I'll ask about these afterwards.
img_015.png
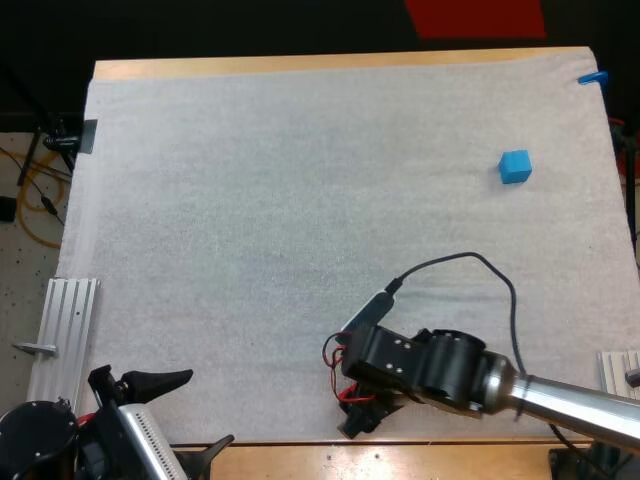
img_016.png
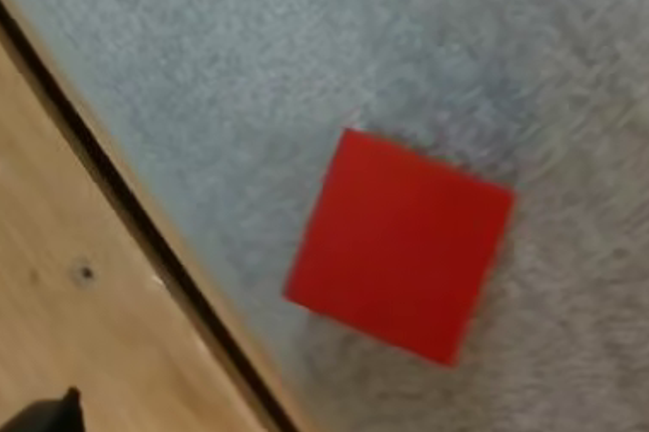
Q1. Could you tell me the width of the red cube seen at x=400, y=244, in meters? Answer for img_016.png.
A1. 0.039

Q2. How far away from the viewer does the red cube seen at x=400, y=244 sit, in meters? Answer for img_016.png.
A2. 0.220

